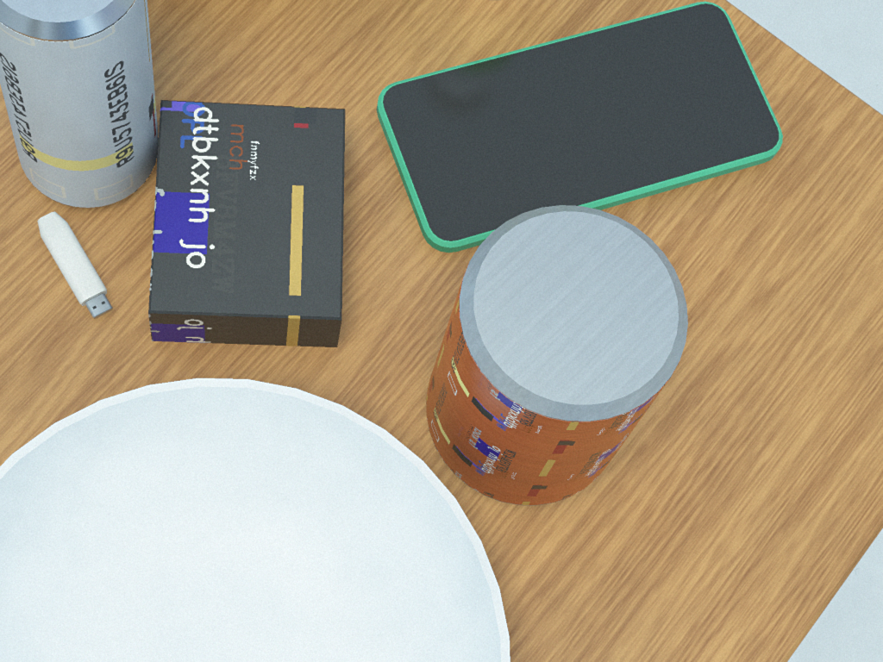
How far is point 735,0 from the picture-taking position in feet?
5.854

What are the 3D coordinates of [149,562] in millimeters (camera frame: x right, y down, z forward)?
(-103, 82, 618)

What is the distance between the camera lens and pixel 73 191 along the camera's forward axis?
0.650 m

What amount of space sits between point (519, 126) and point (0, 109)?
7.94 inches

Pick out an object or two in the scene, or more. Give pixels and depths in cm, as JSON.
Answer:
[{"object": "plug", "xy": [74, 264], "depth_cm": 65.3}, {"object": "box", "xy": [248, 225], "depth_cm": 64.0}]

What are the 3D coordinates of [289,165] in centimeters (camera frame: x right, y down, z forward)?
(-5.6, -6.1, 65.0)

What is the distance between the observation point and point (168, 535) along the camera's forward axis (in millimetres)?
621

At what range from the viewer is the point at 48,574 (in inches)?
23.74

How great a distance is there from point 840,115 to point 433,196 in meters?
0.176

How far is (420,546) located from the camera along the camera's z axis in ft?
1.995

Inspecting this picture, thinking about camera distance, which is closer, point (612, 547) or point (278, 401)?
point (278, 401)

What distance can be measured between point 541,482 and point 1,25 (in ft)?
0.776

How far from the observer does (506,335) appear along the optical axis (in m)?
0.550

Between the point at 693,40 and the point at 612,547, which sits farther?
the point at 693,40

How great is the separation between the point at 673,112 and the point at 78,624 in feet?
0.997

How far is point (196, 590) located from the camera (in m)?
0.617

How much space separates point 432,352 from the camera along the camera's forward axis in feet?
2.175
